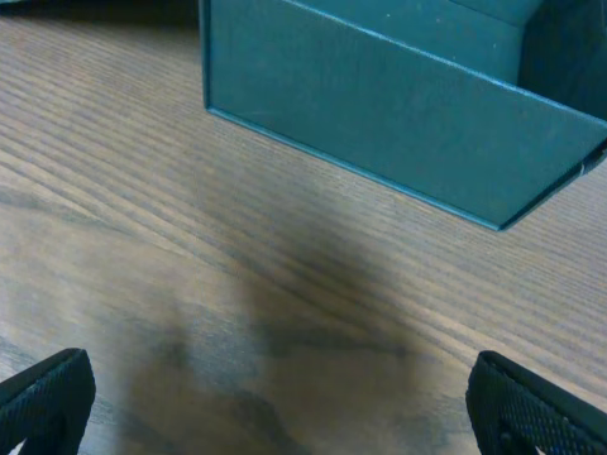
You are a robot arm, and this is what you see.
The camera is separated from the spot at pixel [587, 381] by 0.202 m.
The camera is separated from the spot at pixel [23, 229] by 0.180 m.
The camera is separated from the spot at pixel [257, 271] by 0.194 m.
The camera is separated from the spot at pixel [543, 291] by 0.221 m.
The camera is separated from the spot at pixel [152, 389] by 0.161 m.
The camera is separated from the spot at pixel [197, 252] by 0.192 m.
